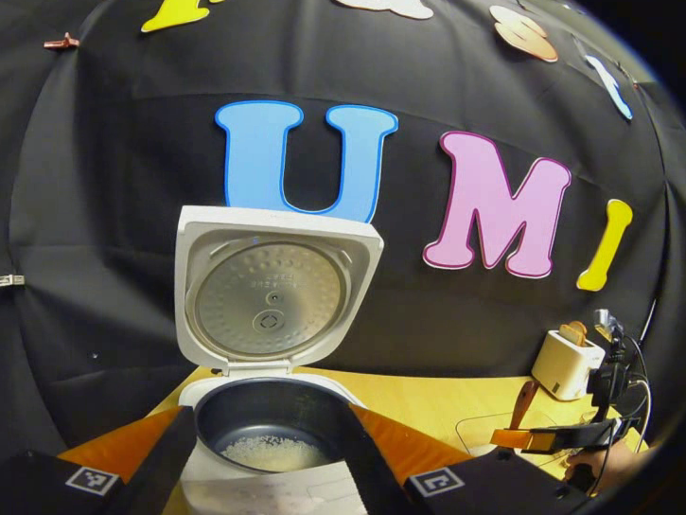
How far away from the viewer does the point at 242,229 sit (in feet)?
0.94

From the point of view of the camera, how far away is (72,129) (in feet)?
1.42

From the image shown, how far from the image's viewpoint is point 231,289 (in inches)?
13.03

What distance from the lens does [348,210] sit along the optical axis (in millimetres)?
561

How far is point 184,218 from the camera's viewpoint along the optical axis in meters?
0.26

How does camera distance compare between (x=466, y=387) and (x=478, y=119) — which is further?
(x=466, y=387)

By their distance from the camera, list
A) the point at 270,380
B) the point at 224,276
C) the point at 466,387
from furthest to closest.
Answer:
the point at 466,387 → the point at 270,380 → the point at 224,276

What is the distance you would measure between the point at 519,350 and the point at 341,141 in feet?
2.47

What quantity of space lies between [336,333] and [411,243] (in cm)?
26.7

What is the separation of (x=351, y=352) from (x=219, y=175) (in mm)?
532

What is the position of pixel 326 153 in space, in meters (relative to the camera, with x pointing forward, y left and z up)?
(0.533, 0.022, 0.217)

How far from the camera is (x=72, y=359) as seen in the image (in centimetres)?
46.3

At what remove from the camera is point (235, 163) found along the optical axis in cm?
52.1

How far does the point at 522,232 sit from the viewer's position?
579 mm

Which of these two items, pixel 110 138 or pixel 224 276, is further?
pixel 110 138

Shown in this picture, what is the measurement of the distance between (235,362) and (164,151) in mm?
483

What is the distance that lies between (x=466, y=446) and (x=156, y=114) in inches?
39.50

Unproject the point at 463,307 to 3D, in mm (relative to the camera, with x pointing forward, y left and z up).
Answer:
(657, -284, -123)

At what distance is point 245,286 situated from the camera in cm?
33.8

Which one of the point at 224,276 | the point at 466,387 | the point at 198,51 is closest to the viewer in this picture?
the point at 224,276

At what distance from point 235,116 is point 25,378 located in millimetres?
802

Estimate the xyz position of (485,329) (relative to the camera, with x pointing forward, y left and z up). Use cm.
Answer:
(68.3, -36.9, -19.3)
